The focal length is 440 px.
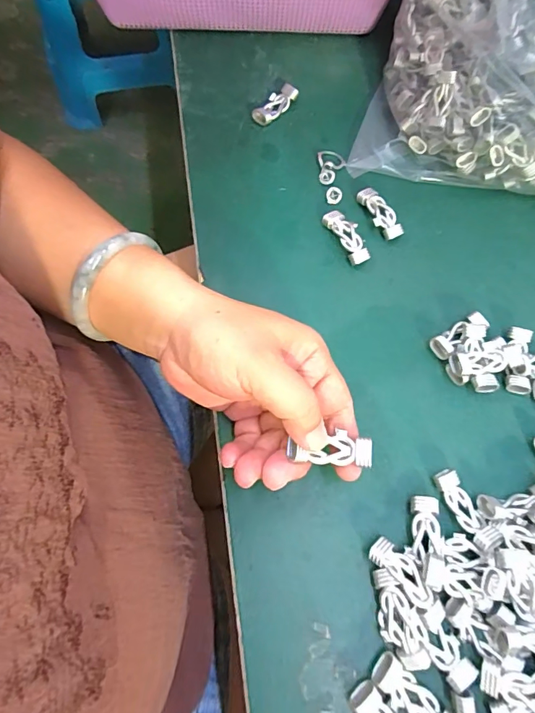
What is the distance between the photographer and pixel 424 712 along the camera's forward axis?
0.778 ft

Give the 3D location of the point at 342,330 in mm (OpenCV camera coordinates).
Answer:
(52, -20, 300)

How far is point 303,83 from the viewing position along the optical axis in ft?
1.188

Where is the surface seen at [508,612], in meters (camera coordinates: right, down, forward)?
(0.127, 0.132, 0.243)

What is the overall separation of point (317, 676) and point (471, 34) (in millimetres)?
424

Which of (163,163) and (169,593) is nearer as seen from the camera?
(169,593)

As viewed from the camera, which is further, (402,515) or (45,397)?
(402,515)

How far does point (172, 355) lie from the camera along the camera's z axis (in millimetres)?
235

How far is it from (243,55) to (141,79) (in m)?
0.855

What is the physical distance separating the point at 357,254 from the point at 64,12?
109.0 centimetres

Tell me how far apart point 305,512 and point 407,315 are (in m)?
0.146

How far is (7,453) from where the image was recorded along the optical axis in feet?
0.549

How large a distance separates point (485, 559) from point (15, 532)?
22.7 centimetres

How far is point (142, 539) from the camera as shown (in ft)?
0.876

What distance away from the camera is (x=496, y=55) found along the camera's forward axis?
0.937 feet

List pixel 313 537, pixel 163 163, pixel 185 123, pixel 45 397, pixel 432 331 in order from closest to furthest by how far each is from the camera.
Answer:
1. pixel 45 397
2. pixel 313 537
3. pixel 432 331
4. pixel 185 123
5. pixel 163 163

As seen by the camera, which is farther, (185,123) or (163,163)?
(163,163)

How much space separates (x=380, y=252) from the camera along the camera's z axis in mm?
318

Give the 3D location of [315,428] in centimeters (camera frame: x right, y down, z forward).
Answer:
(2.3, 3.3, 21.7)

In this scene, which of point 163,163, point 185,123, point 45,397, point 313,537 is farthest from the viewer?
point 163,163

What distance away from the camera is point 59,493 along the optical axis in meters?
0.190

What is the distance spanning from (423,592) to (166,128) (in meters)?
1.330

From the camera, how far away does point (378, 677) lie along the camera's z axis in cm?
23.6
